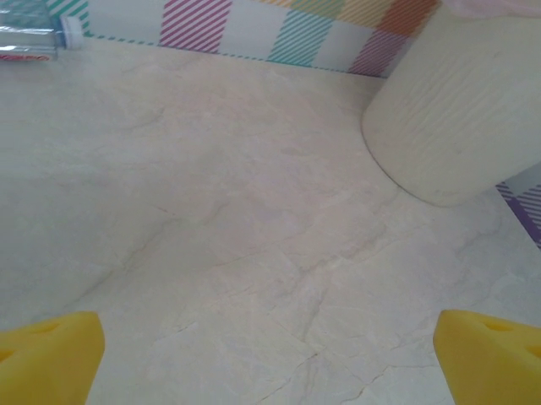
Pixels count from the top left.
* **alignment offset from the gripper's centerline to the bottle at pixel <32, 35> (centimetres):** 24.0 to the left, 8.0 up
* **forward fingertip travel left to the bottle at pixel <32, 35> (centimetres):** 31.2
